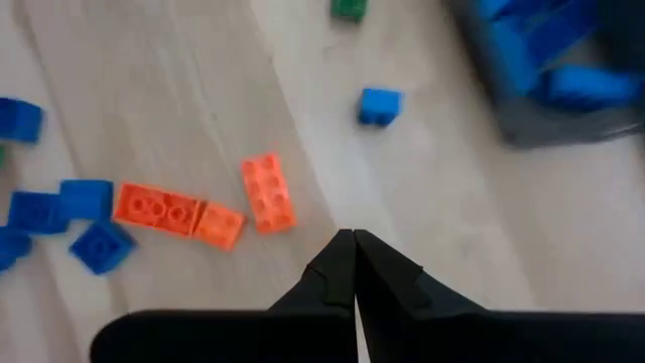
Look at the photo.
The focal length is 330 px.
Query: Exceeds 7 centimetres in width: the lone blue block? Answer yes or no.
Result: No
